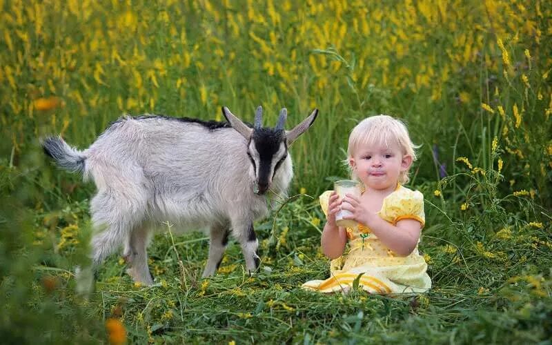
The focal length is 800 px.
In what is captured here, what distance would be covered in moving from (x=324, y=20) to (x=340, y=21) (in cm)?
19

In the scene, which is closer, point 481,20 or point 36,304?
point 36,304

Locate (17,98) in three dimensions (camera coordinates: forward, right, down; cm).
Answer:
(793, -256, -74)

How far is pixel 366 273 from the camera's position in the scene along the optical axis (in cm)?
444

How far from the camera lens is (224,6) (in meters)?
8.30

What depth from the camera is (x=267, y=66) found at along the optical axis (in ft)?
25.4

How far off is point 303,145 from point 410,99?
4.34ft

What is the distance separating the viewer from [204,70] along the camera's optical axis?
26.8 feet

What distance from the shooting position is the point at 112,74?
8195mm

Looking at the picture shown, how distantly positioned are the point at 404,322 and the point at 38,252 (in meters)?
1.75

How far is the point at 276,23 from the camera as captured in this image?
821cm

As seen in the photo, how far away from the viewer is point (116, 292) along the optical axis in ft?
16.2

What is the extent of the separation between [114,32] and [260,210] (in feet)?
10.8

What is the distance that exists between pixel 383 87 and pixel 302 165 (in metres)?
1.17

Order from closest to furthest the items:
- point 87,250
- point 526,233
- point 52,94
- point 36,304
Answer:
1. point 87,250
2. point 36,304
3. point 526,233
4. point 52,94

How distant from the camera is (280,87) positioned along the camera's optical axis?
7.95m

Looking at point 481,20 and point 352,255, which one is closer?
point 352,255

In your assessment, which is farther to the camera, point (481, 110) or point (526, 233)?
point (481, 110)

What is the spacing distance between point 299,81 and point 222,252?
2244mm

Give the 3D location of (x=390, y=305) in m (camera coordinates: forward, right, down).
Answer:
(4.13, 0.59, 0.69)

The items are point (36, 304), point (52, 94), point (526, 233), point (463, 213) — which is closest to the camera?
point (36, 304)

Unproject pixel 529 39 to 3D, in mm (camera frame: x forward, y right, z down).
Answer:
(6531, 2071, -1085)

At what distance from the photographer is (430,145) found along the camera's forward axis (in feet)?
23.7
